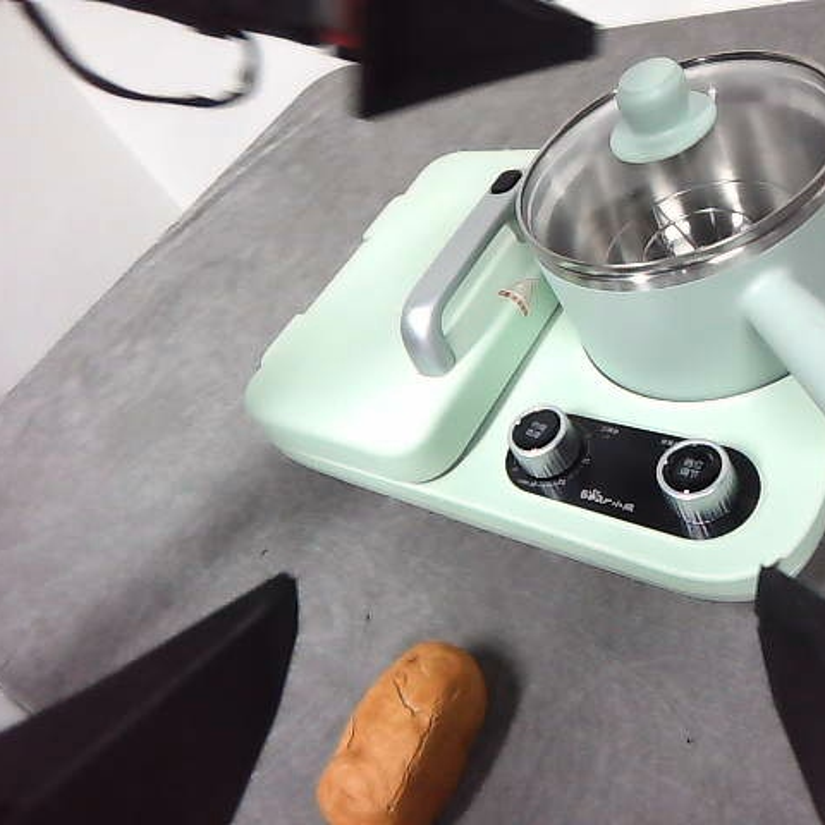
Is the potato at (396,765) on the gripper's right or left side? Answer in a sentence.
To grasp the potato at (396,765), the jaws have to slide left.
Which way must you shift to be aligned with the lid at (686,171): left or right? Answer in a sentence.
With respect to the fingers, the lid at (686,171) is located on the right.
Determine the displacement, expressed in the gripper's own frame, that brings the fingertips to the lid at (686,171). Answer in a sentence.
Using the gripper's own axes, the move from the fingertips to the lid at (686,171) is 7.5 cm to the right, 4.5 cm up and 27.8 cm forward.
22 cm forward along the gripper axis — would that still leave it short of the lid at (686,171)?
Yep.
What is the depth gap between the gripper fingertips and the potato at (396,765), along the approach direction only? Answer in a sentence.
The remaining forward travel before the fingers are even with the potato at (396,765) is 15.6 cm.
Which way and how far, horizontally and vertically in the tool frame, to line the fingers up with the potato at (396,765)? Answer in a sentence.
In the gripper's own frame, pointing the fingers straight at the potato at (396,765) calls for a shift of 5.7 cm to the left and 19.5 cm down.
